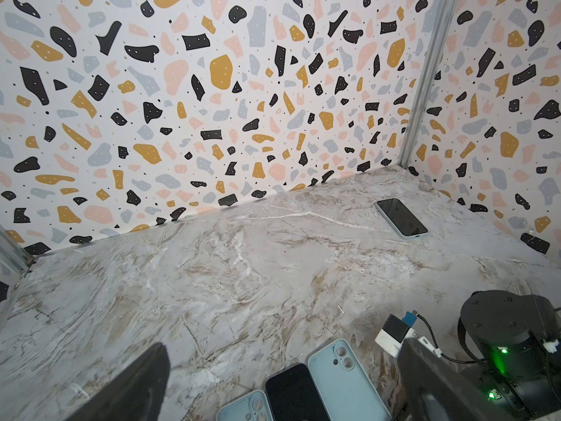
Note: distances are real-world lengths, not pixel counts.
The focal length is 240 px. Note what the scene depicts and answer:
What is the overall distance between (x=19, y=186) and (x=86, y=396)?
459 mm

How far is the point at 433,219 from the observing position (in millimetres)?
634

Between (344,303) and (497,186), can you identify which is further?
(497,186)

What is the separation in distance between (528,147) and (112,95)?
0.967m

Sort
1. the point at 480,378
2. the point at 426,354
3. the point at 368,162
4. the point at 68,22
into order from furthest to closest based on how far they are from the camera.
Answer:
the point at 368,162, the point at 68,22, the point at 480,378, the point at 426,354

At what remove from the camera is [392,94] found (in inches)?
30.01

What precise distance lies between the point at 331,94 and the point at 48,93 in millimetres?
645

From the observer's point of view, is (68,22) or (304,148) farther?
(304,148)

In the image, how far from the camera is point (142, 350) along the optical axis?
1.328ft

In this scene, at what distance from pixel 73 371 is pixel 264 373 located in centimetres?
32.0

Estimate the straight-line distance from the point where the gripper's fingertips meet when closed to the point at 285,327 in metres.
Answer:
0.363

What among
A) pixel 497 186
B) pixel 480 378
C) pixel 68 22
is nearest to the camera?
pixel 480 378

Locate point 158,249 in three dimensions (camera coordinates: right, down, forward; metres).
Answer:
(-0.306, 0.093, 0.594)

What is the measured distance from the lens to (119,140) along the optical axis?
22.09 inches

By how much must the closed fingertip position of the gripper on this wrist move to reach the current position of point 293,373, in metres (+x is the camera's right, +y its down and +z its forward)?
(0.020, 0.184, 0.268)

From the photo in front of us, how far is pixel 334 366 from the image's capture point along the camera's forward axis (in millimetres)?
371

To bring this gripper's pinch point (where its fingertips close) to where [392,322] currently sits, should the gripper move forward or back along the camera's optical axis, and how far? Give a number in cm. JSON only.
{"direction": "forward", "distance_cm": 23.8}

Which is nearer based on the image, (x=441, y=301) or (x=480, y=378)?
(x=480, y=378)

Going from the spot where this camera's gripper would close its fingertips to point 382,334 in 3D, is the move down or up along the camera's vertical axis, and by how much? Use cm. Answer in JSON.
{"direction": "down", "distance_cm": 11.1}

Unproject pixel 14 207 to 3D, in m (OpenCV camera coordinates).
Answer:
(-0.609, -0.006, 0.548)

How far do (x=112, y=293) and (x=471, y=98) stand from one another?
1020 millimetres

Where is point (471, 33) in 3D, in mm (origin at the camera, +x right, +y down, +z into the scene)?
(505, -437, 643)

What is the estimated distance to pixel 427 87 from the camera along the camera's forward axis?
2.504 ft

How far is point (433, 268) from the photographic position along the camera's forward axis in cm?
51.0

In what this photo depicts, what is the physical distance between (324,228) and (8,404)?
2.116 ft

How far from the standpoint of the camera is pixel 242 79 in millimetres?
593

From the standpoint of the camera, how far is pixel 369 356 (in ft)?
1.248
